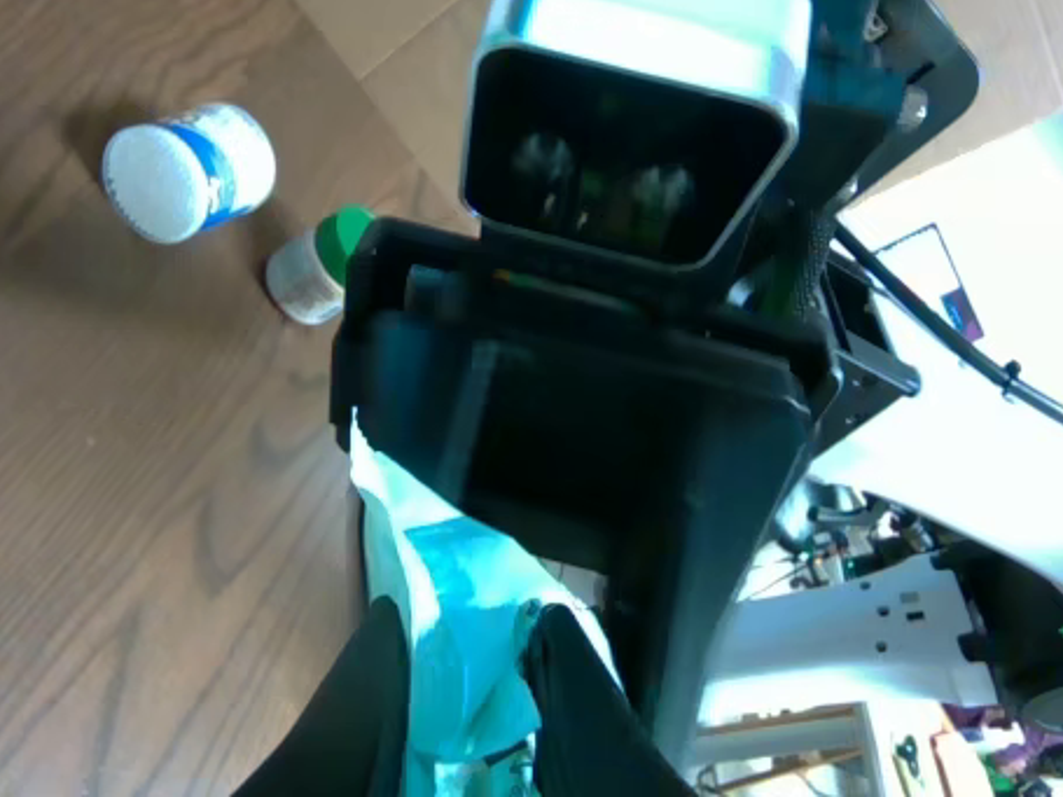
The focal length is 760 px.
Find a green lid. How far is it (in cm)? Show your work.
Location: (339, 232)
Opposite edges: (324, 269), (352, 207)
Apparent span = sqrt((352 - 324)**2 + (269 - 207)**2) = 68 px
Actual span ~ 5.2 cm
Distance from the camera = focal length * actual span / apparent span = 760 * 5.2 / 68 = 58.1 cm
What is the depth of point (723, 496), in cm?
12.8
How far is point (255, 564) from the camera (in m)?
0.488
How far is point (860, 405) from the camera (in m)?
0.240
